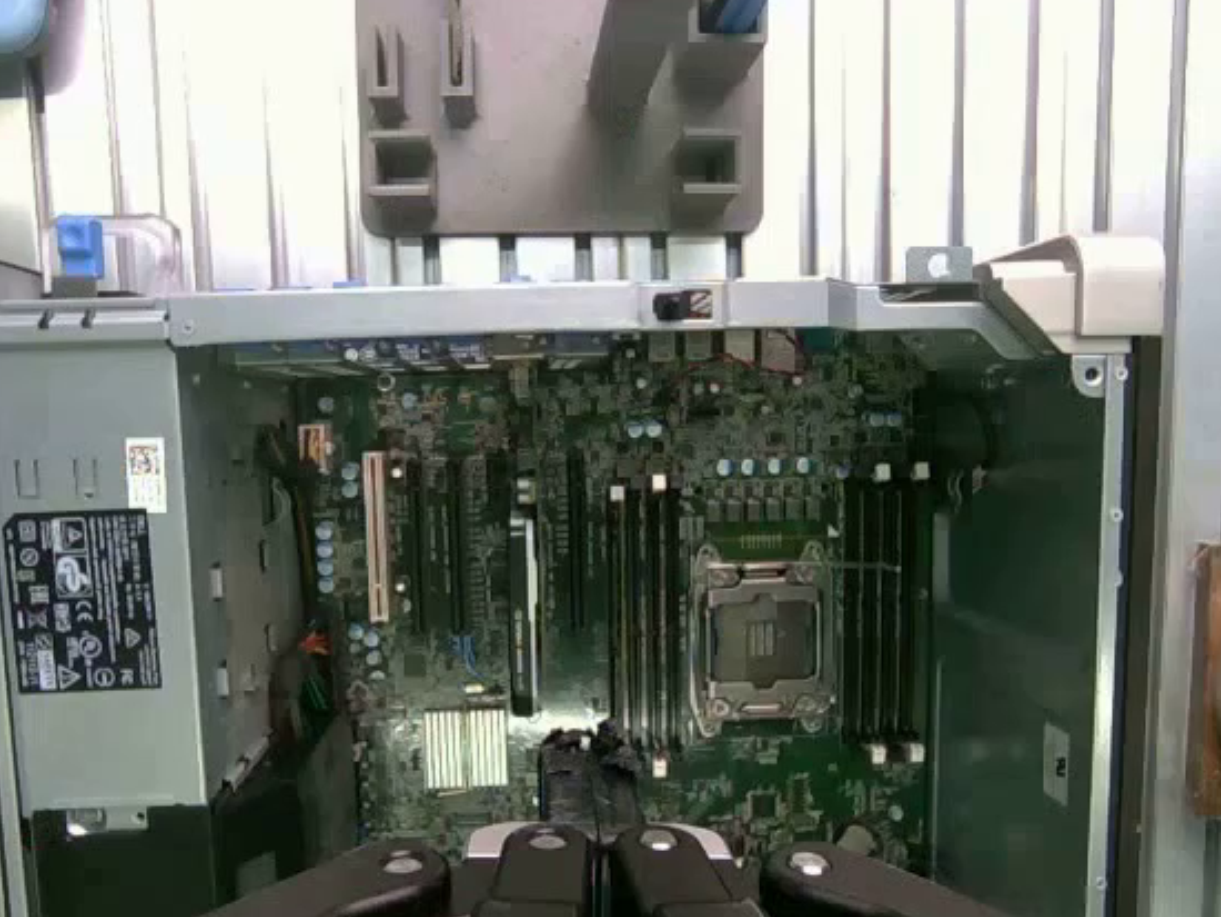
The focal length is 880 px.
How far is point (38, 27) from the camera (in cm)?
24.0
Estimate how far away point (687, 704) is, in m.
0.295
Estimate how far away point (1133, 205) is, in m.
0.258
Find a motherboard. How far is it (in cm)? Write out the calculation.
Position in the image: (651, 540)
Edge pixels: (314, 598), (924, 598)
Apparent span = 924 − 314 = 610 px
Actual span ≈ 20.4 cm
Depth = focal length × actual span / apparent span = 880 × 20.4 / 610 = 29.4 cm
